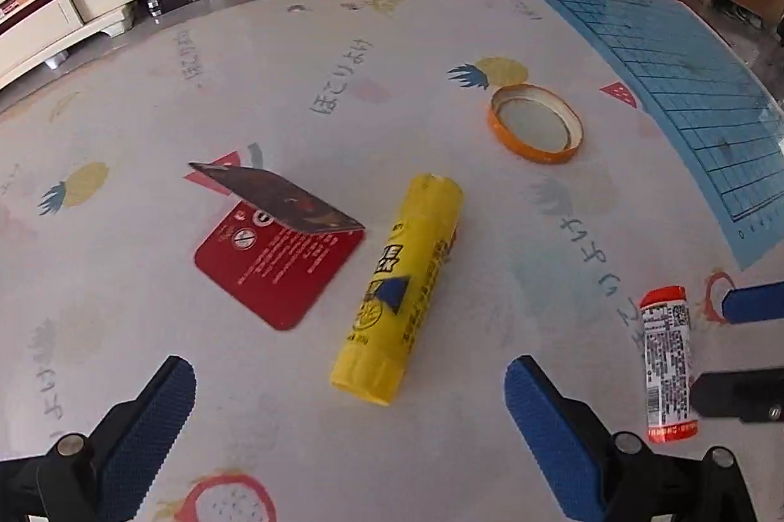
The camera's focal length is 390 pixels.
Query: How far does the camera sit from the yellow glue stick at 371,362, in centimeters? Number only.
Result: 13
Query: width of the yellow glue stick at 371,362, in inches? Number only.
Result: 1
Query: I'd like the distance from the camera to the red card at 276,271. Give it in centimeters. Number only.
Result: 17
